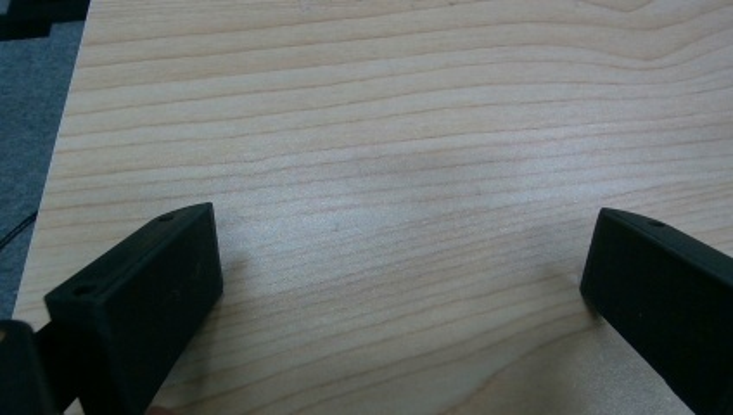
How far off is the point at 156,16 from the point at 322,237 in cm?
13.4

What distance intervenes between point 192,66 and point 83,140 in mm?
52

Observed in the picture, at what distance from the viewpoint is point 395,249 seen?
133 millimetres

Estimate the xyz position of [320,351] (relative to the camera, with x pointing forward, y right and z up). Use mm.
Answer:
(119, -15, -46)

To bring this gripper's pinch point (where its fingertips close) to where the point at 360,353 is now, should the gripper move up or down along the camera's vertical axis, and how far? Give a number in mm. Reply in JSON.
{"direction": "down", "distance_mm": 39}

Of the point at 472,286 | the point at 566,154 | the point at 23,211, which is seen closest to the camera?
the point at 472,286

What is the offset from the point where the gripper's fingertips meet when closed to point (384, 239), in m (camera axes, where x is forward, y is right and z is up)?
(0.021, -0.003, -0.004)

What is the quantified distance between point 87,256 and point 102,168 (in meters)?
0.035

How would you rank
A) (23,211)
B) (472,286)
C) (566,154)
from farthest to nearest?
(23,211) → (566,154) → (472,286)

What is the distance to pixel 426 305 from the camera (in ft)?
0.415

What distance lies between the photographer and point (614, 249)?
0.091m

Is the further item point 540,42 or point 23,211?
point 23,211

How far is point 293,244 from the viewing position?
0.133 metres

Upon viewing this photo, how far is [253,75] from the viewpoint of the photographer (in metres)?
0.160

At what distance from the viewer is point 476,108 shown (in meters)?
0.159

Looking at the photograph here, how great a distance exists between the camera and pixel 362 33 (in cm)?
17.2

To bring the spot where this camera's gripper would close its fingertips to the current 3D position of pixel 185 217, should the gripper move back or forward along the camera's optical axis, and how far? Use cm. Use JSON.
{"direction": "back", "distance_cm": 2.7}

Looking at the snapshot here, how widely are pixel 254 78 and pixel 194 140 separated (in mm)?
37

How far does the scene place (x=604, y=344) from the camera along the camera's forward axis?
0.123 m

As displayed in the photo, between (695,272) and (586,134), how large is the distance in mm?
102

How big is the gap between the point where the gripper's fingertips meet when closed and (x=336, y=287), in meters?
0.031

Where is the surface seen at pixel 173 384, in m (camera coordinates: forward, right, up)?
(0.103, -0.054, -0.049)

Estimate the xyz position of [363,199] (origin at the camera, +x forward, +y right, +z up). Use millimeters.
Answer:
(140, -1, 3)

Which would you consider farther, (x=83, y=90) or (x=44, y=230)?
(x=83, y=90)

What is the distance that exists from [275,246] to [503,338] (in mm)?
83

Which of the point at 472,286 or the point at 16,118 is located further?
the point at 16,118

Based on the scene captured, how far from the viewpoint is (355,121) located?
0.503 ft
